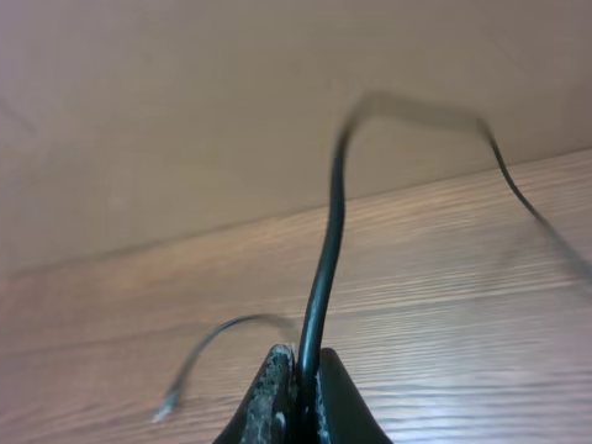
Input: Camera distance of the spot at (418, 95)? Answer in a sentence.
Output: It's 42.3 cm away.
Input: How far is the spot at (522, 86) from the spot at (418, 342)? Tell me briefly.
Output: Roughly 29.0 cm.
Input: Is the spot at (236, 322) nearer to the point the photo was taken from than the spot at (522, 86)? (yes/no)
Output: no
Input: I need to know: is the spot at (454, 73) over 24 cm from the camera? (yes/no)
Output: yes
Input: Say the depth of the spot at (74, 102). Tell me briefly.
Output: Close to 46.7 cm.
